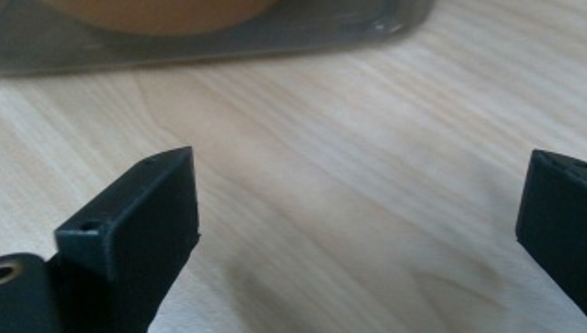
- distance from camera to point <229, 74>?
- Around 0.150 meters
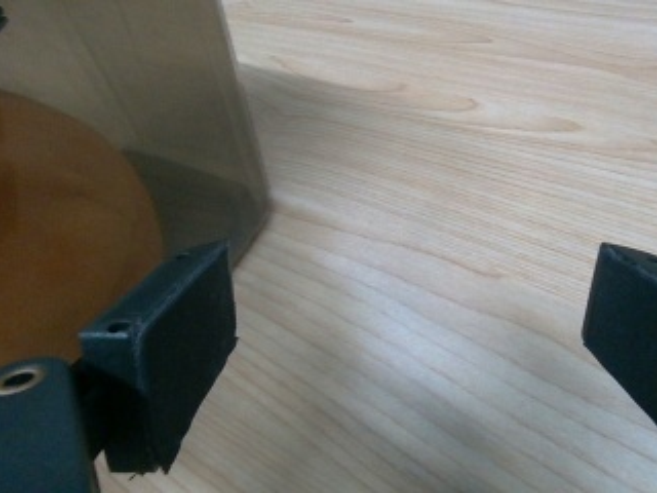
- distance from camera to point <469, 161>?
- Around 0.196 meters
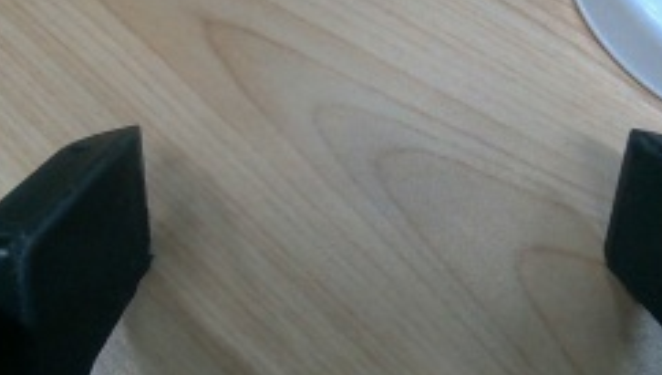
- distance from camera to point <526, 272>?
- Around 0.102 meters
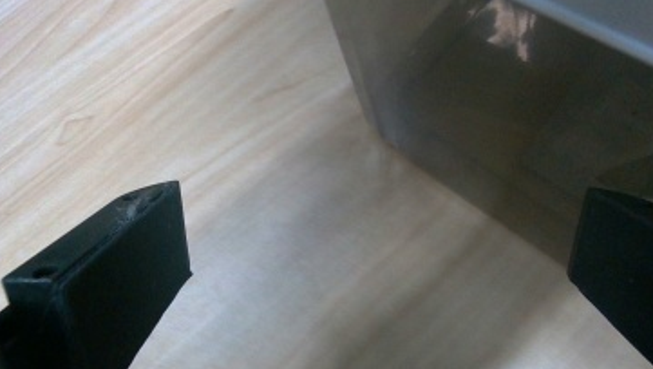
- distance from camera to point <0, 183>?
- Around 0.199 meters
